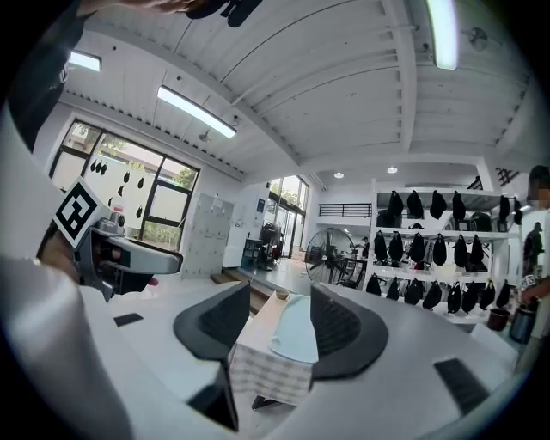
Q1. Find the depth of the towel near (296, 331). Round it.
A1. About 52 cm

Q2. How much distance lies between the spot at (204, 167) and the towel near (296, 331), point to point? Round it.
A2. About 375 cm

Q3. Give me the range from the camera to the spot at (181, 160). Round it.
A3. About 274 cm

Q4. closer to camera: the spot at (244, 317) or the spot at (204, 167)?
A4. The spot at (244, 317)

Q5. Of the spot at (253, 320) and the spot at (320, 166), which one is farther from the camera?
A5. The spot at (320, 166)

Q6. Tell me the distance from the viewpoint to the spot at (197, 128). Round it.
A6. About 202 cm

Q7. From this vantage point, how far off is the spot at (345, 241)? Round it.
A7. About 148 cm

